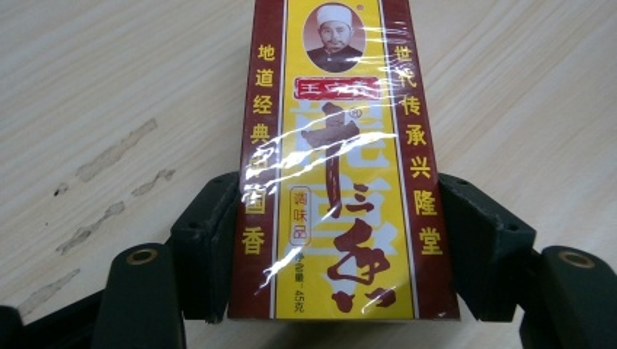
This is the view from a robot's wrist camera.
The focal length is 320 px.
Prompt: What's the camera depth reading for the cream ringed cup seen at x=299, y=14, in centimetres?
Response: Not in the image

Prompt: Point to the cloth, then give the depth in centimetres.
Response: Not in view

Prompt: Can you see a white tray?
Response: No

Prompt: camera to point x=304, y=311 distance pls
Answer in centimetres.
Response: 7.0 cm

Prompt: Can you tell how far point x=122, y=245 is from the camera, in centimetres?
Response: 12.3 cm

Prompt: What's the z-distance of the packet seen at x=338, y=182 from the camera, in centimetres?
Response: 8.2 cm

